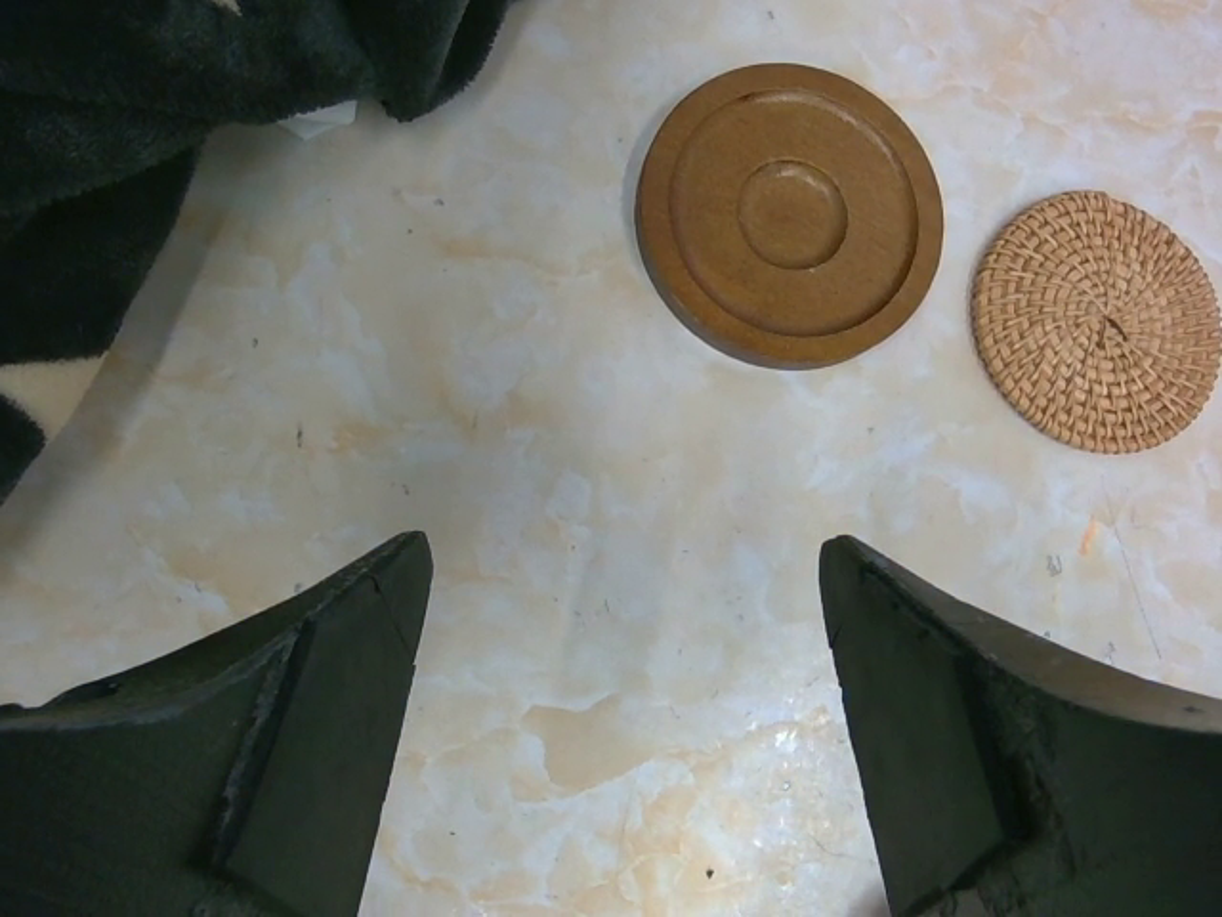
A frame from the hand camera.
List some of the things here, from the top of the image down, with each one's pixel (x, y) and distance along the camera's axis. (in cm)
- dark green plush blanket: [107, 109]; 15.0 cm
- round brown wooden coaster: [785, 214]; 26.2 cm
- round woven rattan coaster: [1093, 319]; 27.2 cm

